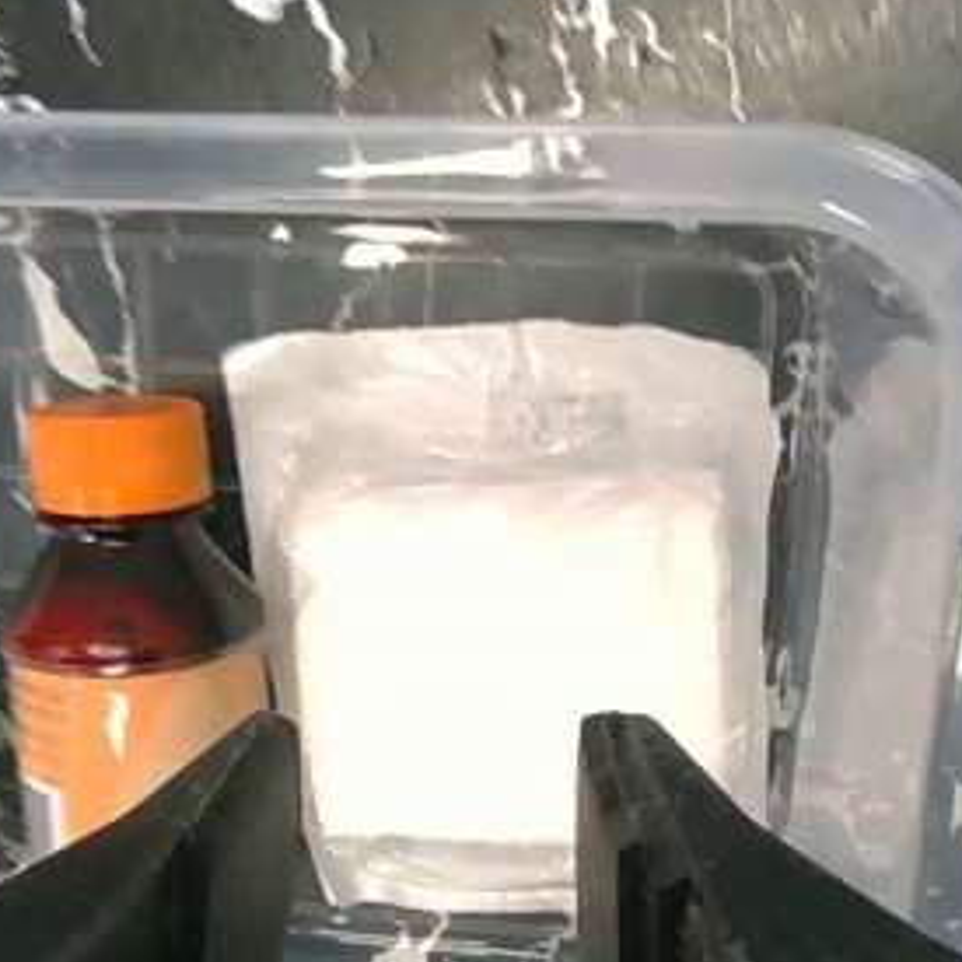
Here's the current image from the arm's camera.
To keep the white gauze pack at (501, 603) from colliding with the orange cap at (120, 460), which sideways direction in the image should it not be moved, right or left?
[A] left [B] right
A

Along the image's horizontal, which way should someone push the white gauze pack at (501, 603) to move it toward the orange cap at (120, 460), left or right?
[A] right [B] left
B

